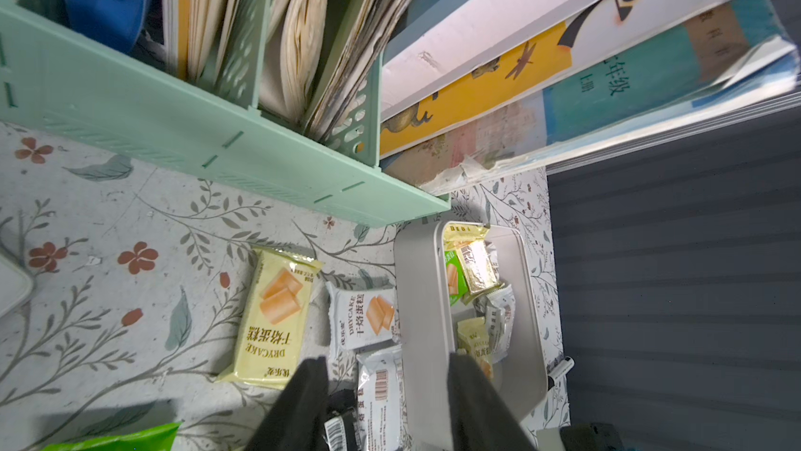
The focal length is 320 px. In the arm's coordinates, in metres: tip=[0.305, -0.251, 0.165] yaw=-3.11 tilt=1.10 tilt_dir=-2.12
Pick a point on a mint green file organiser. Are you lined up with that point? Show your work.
Mint green file organiser: pixel (11, 66)
Spot straight below the gripper: (201, 348)
Gap right in the picture ≈ -0.104 m
Gap up in the picture ≈ 0.098 m
Picture right, in the arm's axes = (cos(yaw), sin(yaw)) = (cos(-3.11), sin(-3.11)) = (-1.000, -0.032)
Picture up, in the arm's axes = (-sin(yaw), cos(yaw)) = (0.032, -1.000)
Move = gap right × picture right + gap up × picture up = -0.104 × (-1.000, -0.032) + 0.098 × (0.032, -1.000) = (0.107, -0.095) m
Goal = tip + move = (0.305, -0.251) + (0.107, -0.095) = (0.412, -0.346) m
Distance to move = √(0.107² + (-0.095)²) = 0.143 m
Lined up (within 0.02 m)? 0.143 ≥ 0.02, so no
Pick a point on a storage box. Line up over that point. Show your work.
Storage box: pixel (426, 318)
Spot straight below the gripper: (201, 348)
Gap right in the picture ≈ 0.172 m
Gap up in the picture ≈ 0.016 m
Picture right, in the arm's axes = (cos(yaw), sin(yaw)) = (cos(-3.11), sin(-3.11)) = (-1.000, -0.032)
Picture up, in the arm's axes = (-sin(yaw), cos(yaw)) = (0.032, -1.000)
Move = gap right × picture right + gap up × picture up = 0.172 × (-1.000, -0.032) + 0.016 × (0.032, -1.000) = (-0.171, -0.022) m
Goal = tip + move = (0.305, -0.251) + (-0.171, -0.022) = (0.134, -0.273) m
Distance to move = √((-0.171)² + (-0.022)²) = 0.172 m
Lined up to begin with (within 0.02 m)? 0.172 ≥ 0.02, so no
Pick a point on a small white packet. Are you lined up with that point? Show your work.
Small white packet: pixel (363, 311)
Spot straight below the gripper: (201, 348)
Gap right in the picture ≈ 0.112 m
Gap up in the picture ≈ 0.021 m
Picture right, in the arm's axes = (cos(yaw), sin(yaw)) = (cos(-3.11), sin(-3.11)) = (-1.000, -0.032)
Picture up, in the arm's axes = (-sin(yaw), cos(yaw)) = (0.032, -1.000)
Move = gap right × picture right + gap up × picture up = 0.112 × (-1.000, -0.032) + 0.021 × (0.032, -1.000) = (-0.111, -0.025) m
Goal = tip + move = (0.305, -0.251) + (-0.111, -0.025) = (0.194, -0.276) m
Distance to move = √((-0.111)² + (-0.025)²) = 0.114 m
Lined up (within 0.02 m)? 0.114 ≥ 0.02, so no
